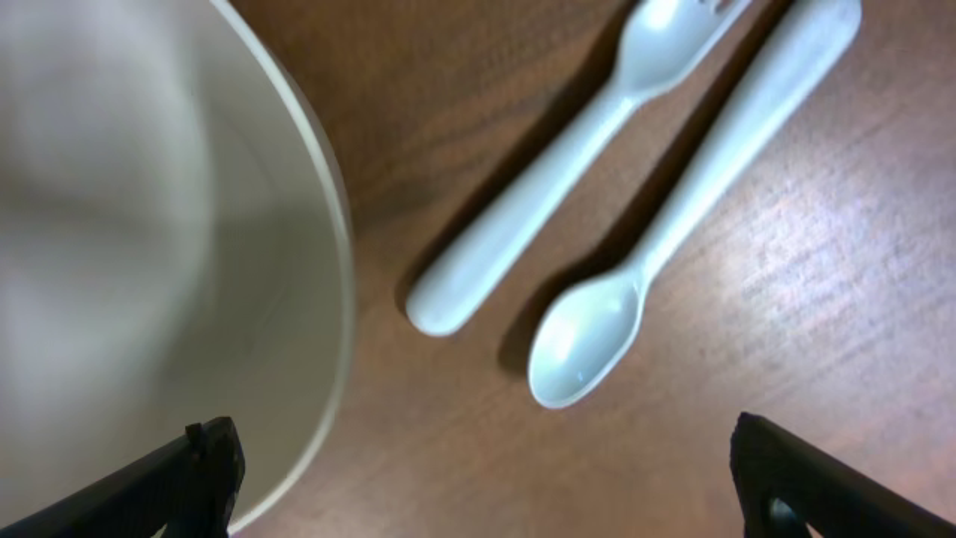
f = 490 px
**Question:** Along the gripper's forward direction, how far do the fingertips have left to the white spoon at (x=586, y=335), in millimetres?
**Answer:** 77 millimetres

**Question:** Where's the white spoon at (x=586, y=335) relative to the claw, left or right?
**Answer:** Right

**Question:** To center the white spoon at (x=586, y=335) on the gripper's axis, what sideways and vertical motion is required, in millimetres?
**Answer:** Right by 40 millimetres, down by 23 millimetres

